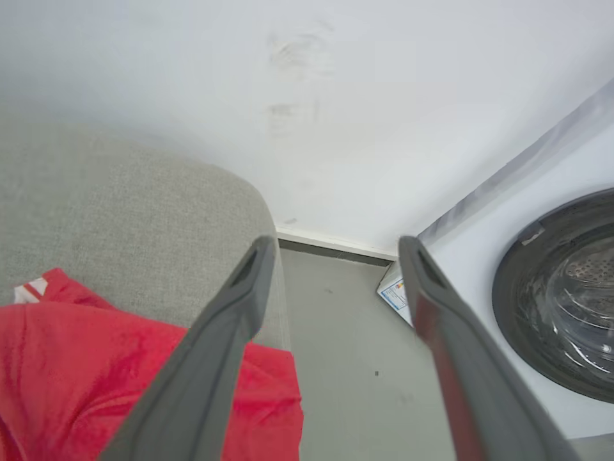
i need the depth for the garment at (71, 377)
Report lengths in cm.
17.0
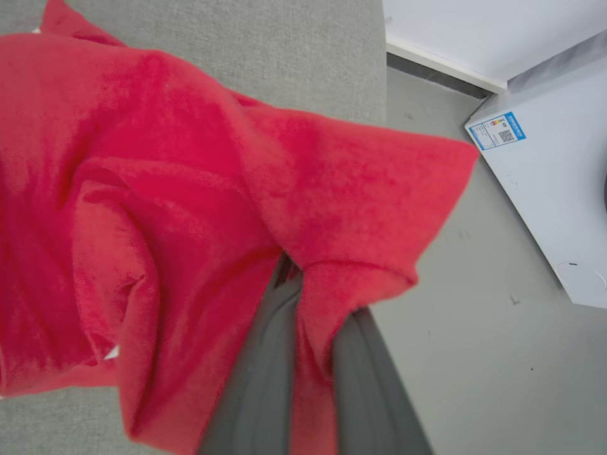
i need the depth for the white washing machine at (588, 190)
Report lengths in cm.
68.8
